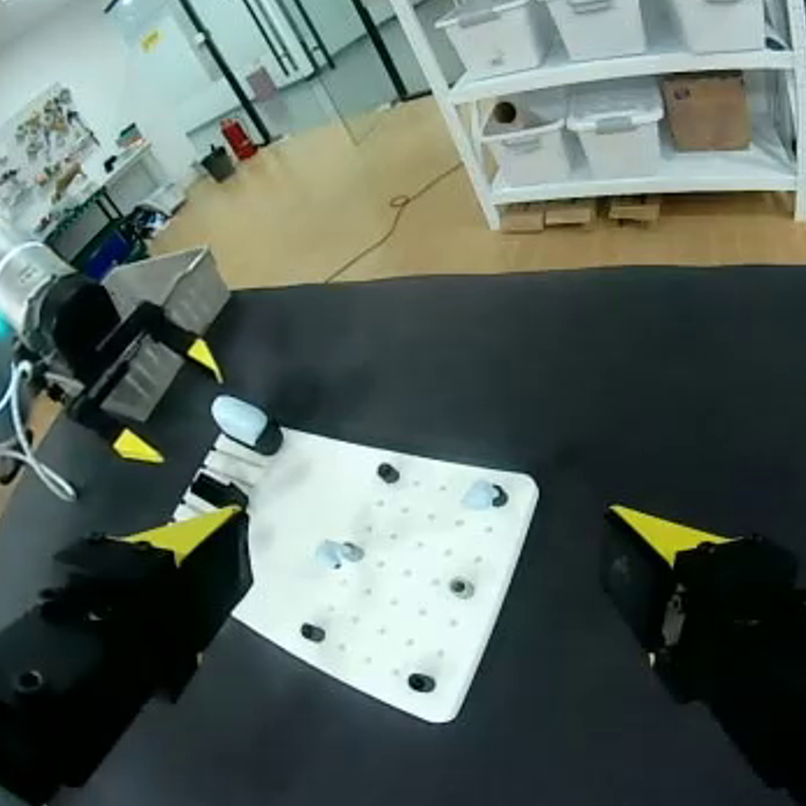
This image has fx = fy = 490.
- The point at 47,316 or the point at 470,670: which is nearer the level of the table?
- The point at 470,670 is lower.
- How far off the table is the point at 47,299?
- It's 206 mm up.
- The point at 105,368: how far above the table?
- Its height is 121 mm.
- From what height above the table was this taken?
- The camera is at 271 mm.
